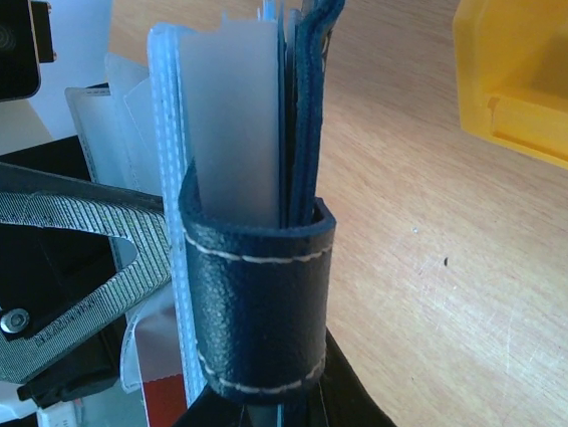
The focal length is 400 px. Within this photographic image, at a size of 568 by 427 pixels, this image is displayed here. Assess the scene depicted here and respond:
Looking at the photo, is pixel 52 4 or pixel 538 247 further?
pixel 52 4

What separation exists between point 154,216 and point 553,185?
0.605ft

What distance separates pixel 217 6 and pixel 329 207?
0.669ft

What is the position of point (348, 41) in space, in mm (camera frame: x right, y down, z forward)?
(42, -111, 252)

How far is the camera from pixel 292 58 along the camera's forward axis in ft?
0.21

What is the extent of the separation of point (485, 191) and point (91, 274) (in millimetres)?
191

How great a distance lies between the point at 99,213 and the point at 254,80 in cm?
6.0

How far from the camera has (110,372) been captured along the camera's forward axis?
0.39 m

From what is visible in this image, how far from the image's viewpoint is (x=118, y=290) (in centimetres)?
10.9

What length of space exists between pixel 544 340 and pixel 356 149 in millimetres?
148

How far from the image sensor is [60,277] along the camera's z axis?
125 mm

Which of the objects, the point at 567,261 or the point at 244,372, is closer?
the point at 244,372

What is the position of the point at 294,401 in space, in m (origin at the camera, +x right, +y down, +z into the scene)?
(0.002, 0.030, 0.063)

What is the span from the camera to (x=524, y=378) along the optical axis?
210 mm

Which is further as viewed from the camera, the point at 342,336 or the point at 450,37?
the point at 342,336

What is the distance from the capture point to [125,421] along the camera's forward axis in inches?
24.27

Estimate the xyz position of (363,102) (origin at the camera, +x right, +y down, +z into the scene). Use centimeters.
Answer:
(5.1, -7.1, 25.1)

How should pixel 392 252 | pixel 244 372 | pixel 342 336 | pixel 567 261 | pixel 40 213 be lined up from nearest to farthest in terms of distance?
1. pixel 244 372
2. pixel 40 213
3. pixel 567 261
4. pixel 392 252
5. pixel 342 336

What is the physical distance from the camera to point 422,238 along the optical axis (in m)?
0.24

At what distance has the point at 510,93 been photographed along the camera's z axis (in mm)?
157

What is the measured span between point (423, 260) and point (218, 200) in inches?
7.90

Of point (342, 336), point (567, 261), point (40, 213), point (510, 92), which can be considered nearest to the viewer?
point (40, 213)

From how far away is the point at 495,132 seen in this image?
0.17 m
